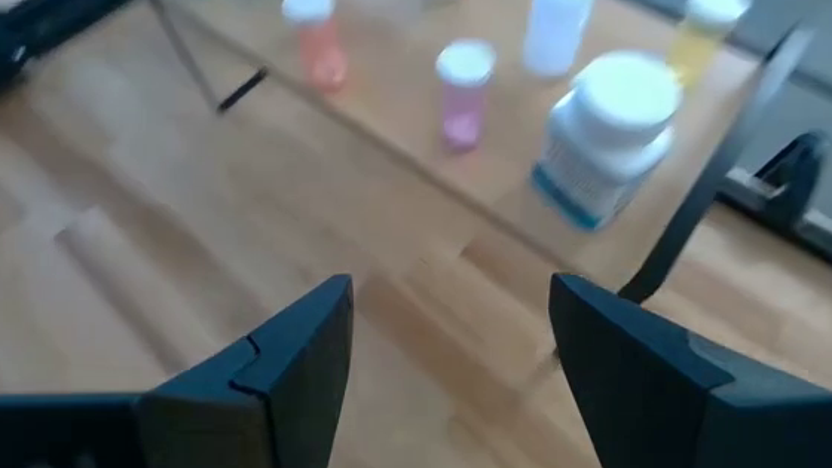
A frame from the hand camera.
Assuming the lens faces south, is the yellow bottle @ (719, 2) east or west of the pink bottle @ (468, 58)? West.
To bring the pink bottle @ (468, 58) toward the yellow bottle @ (719, 2), should the gripper drag it rightward in the image? Yes.
